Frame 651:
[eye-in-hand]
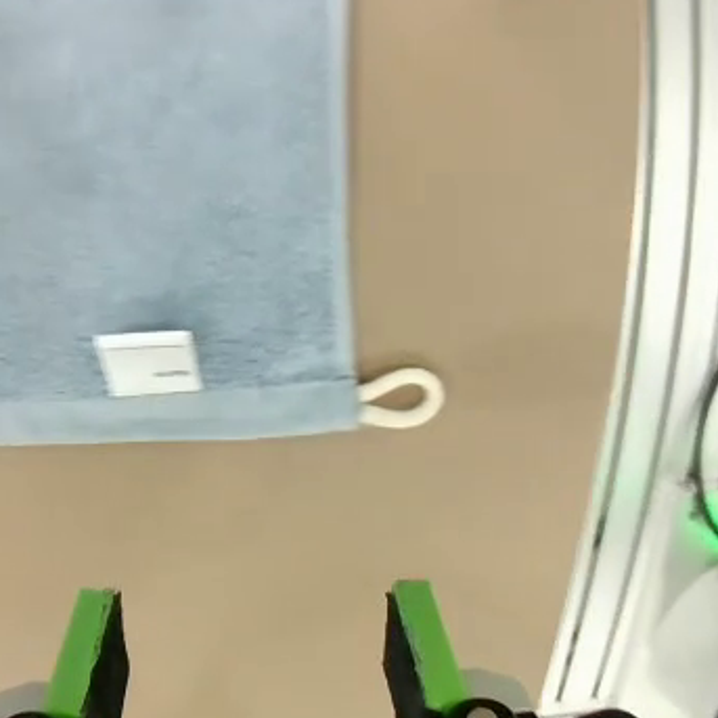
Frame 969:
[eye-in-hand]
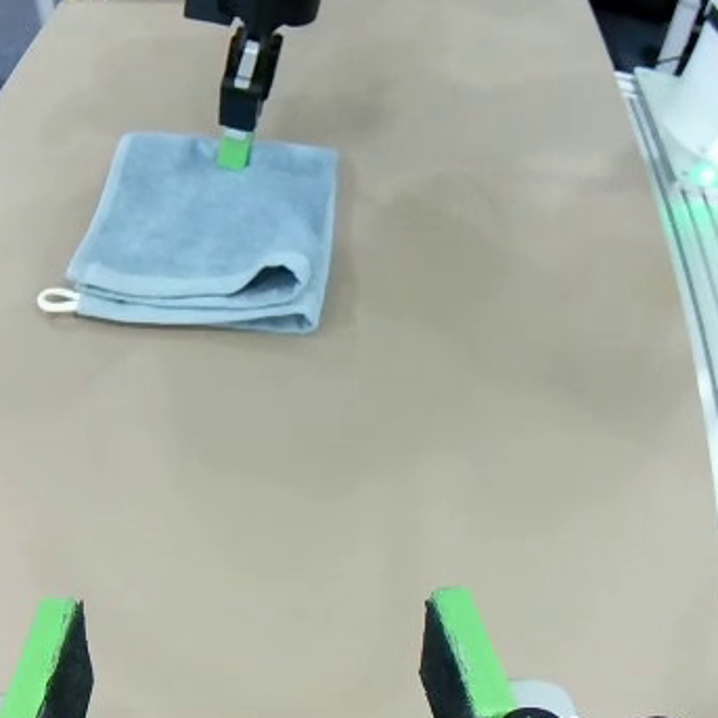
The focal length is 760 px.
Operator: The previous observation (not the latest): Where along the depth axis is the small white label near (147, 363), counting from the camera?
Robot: roughly 10.6 inches
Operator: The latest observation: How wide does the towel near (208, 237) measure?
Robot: roughly 7.1 inches
